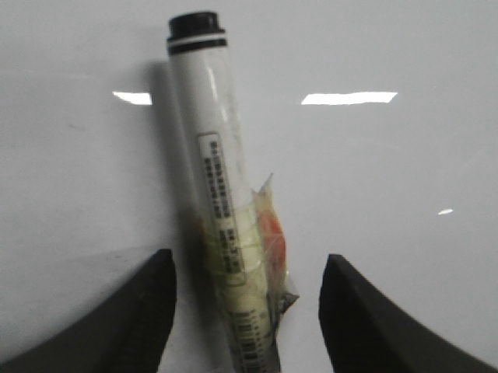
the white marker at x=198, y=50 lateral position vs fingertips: Left: 0.5 inches.
